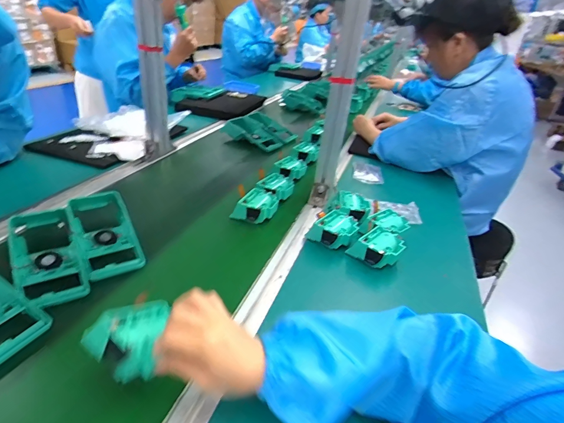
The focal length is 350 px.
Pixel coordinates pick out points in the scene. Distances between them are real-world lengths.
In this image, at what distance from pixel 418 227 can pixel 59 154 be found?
2.693 ft

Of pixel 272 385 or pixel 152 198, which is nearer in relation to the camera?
pixel 272 385

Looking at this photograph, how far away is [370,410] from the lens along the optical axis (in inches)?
13.58

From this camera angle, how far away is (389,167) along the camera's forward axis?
986 mm

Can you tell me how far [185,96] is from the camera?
1303 millimetres

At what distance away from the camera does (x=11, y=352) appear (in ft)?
1.264

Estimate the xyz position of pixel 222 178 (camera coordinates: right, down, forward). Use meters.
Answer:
(-0.151, -0.083, 0.878)

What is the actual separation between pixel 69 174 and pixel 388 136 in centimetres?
80.9

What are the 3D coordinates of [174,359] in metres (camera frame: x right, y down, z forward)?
(-0.098, 0.134, 0.314)

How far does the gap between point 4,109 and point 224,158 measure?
49.8 centimetres

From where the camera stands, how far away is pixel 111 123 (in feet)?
3.113

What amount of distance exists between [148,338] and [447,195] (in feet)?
2.735

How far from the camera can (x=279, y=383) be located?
0.317 metres

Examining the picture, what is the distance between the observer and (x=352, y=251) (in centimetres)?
59.4

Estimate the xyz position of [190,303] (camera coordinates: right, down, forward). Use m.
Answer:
(-0.090, 0.089, 0.336)

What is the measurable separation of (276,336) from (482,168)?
80.7 centimetres

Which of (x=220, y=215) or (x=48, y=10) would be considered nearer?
(x=220, y=215)

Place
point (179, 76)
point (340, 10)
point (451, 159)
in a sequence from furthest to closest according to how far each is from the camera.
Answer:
point (179, 76) > point (451, 159) > point (340, 10)

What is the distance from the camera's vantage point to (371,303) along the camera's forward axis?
61.4 centimetres

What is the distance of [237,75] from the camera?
7.300 ft

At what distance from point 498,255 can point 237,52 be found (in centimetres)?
178.6

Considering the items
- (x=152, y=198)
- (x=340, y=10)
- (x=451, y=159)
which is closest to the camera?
(x=340, y=10)

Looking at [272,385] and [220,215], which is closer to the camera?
[272,385]
